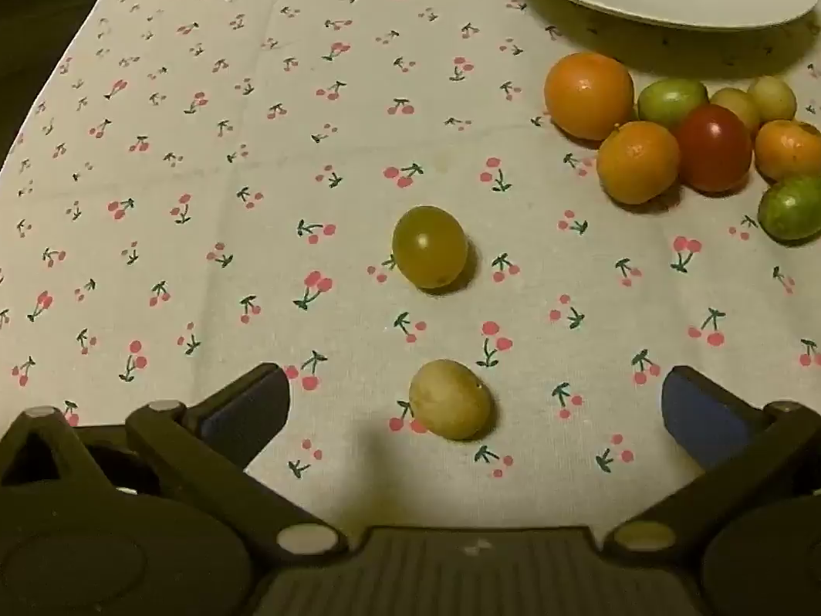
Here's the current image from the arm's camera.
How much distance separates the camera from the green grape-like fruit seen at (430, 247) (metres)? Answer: I'd say 0.212 m.
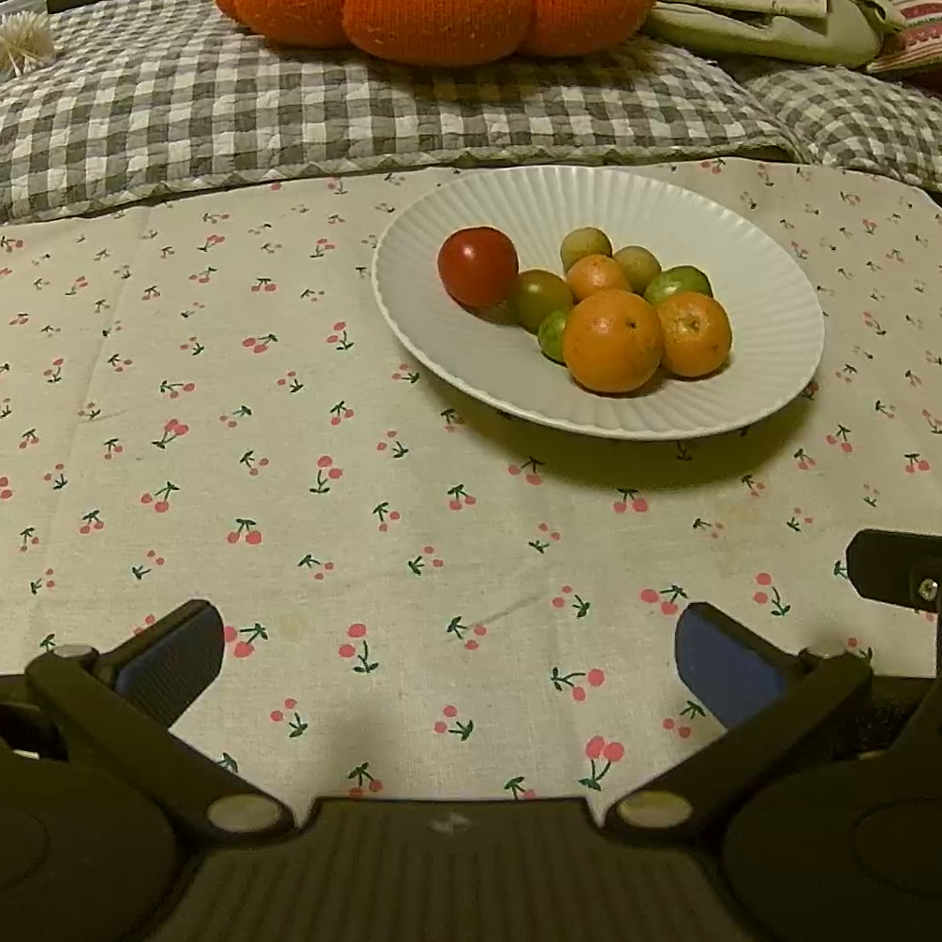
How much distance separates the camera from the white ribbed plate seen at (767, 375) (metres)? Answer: I'd say 0.274 m.
